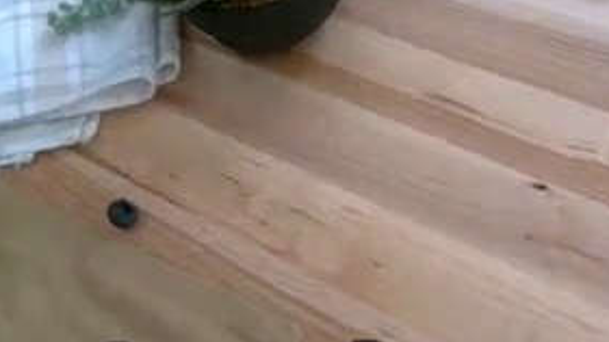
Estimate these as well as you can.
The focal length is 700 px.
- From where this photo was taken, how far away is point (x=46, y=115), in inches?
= 14.7
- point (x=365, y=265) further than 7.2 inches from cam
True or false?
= true
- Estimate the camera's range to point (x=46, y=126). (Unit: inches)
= 14.9
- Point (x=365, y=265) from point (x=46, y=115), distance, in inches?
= 7.4
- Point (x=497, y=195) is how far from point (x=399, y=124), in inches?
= 2.3
